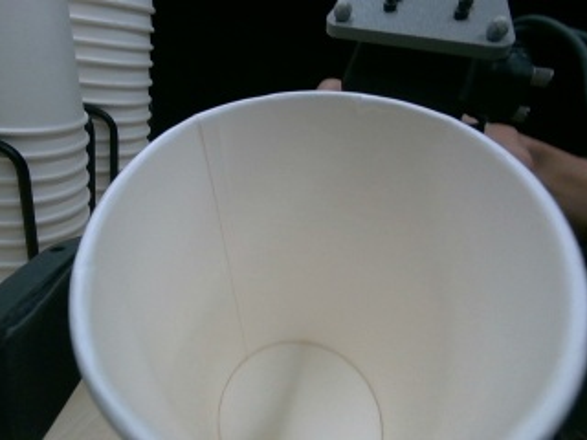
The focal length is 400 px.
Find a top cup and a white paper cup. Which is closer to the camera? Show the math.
Top cup: at (0, 74), depth ≈ 20.4 cm
White paper cup: at (323, 296), depth ≈ 10.8 cm
Compare the depths: 10.8 < 20.4
Answer: white paper cup
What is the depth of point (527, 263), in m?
0.06
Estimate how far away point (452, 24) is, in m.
0.13
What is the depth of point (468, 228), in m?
0.07
